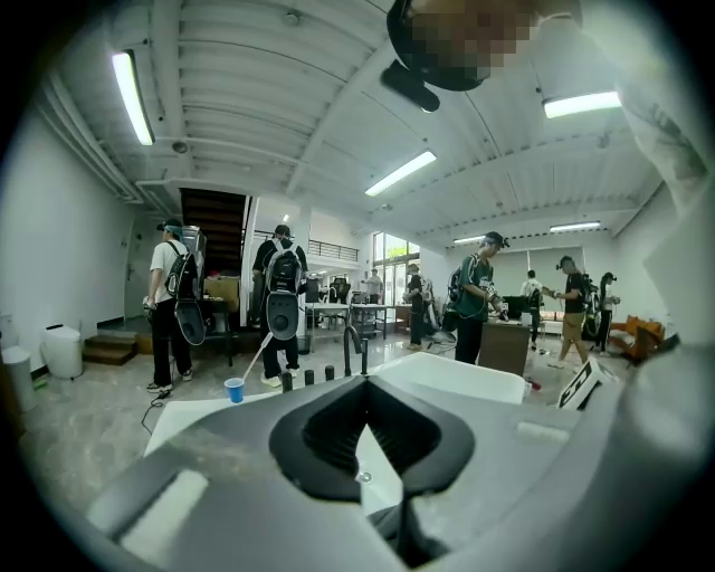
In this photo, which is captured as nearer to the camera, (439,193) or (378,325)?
(439,193)

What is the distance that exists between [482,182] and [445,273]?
3.107 meters

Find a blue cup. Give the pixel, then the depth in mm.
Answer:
(234, 389), 475 mm

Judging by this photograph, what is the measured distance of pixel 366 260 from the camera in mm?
5780

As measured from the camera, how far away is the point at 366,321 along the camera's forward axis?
3.840 metres

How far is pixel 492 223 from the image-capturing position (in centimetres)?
312.7

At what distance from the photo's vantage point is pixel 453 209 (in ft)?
10.215

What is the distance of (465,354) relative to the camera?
1.738 m

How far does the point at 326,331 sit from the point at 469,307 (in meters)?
2.478

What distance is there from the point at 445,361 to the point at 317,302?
278.3 cm

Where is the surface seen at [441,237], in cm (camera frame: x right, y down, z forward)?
(217.6, -150.7, 433.5)

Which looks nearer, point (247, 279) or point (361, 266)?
point (247, 279)

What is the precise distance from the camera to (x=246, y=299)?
2.561m

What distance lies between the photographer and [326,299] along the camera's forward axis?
11.234 ft

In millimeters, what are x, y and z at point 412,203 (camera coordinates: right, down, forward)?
(882, -1574, 2767)

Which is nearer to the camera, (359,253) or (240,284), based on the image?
(240,284)

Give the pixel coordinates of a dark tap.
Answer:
(356, 343)

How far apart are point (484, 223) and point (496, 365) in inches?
133.16

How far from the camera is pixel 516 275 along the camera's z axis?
3.825 metres
